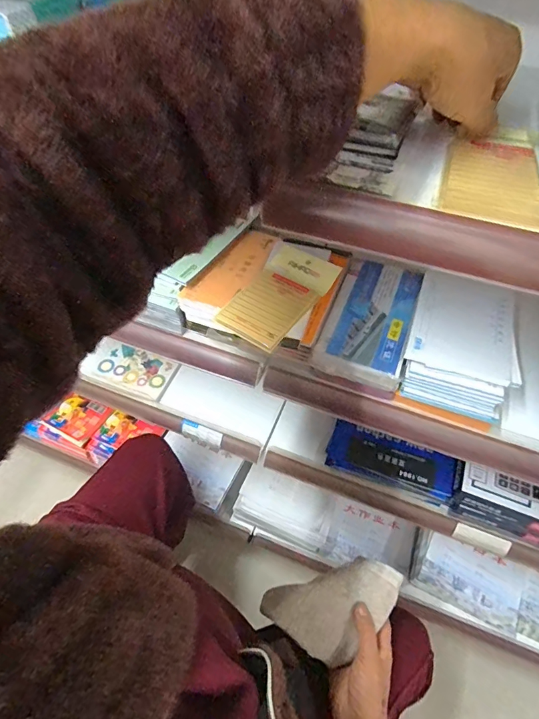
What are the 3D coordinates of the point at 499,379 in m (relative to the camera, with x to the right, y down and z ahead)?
(0.232, 0.020, 0.417)

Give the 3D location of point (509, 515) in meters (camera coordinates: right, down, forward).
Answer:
(0.341, 0.222, 0.586)

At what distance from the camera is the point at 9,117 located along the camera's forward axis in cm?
15.6

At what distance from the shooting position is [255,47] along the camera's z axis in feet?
0.614

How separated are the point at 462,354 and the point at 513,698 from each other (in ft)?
2.956

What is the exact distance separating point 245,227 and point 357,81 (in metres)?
0.372

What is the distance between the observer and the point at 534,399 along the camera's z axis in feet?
1.856

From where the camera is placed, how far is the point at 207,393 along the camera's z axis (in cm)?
78.7

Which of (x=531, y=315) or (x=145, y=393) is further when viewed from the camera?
(x=145, y=393)

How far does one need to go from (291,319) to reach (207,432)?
34.7cm

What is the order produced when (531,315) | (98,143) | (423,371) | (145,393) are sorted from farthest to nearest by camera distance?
(145,393)
(531,315)
(423,371)
(98,143)

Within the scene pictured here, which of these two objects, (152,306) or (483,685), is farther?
(483,685)

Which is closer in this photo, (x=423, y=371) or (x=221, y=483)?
(x=423, y=371)

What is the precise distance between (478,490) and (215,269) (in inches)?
18.92

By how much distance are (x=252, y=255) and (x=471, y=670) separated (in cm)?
99.6

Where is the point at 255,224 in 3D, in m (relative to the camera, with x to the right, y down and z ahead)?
(-0.019, -0.189, 0.579)

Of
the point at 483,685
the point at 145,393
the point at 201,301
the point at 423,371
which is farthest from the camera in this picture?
the point at 483,685

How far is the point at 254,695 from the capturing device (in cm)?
24.9

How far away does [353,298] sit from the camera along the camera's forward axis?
0.508m

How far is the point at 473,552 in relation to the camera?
84.6cm

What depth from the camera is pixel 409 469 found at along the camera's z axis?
0.631 metres

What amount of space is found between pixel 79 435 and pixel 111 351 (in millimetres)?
266

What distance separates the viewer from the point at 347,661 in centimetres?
47.8
